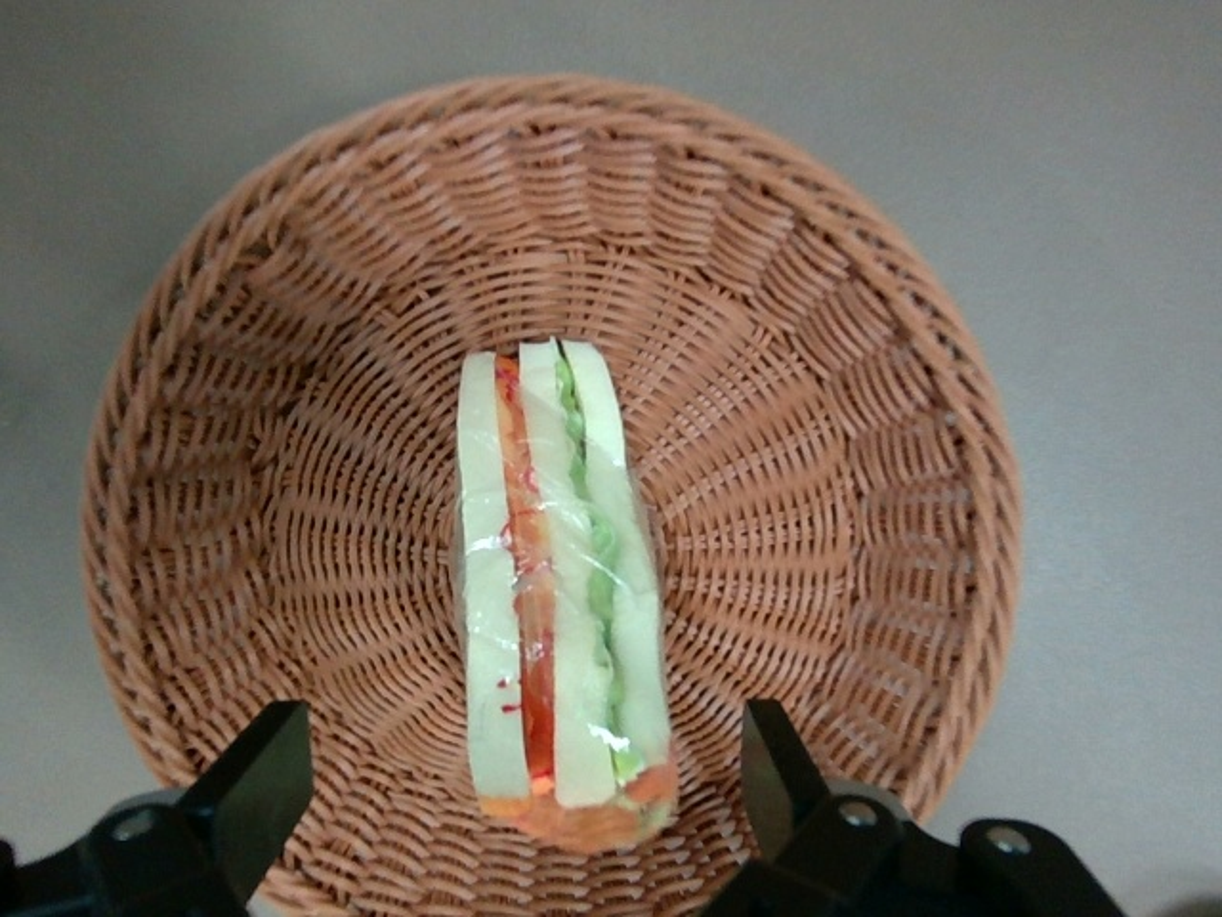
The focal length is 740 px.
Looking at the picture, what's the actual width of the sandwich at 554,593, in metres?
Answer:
Probably around 0.053 metres.
